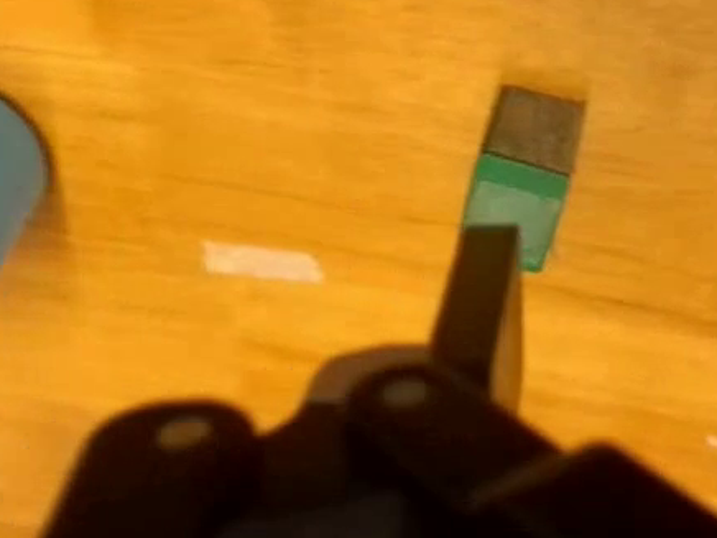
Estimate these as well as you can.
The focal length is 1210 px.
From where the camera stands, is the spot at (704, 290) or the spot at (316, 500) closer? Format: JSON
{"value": "spot at (316, 500)"}

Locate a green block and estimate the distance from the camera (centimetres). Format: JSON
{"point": [525, 181], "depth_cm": 35.4}

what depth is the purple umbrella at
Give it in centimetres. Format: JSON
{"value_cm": null}

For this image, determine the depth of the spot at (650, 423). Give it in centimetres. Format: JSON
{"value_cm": 44.0}

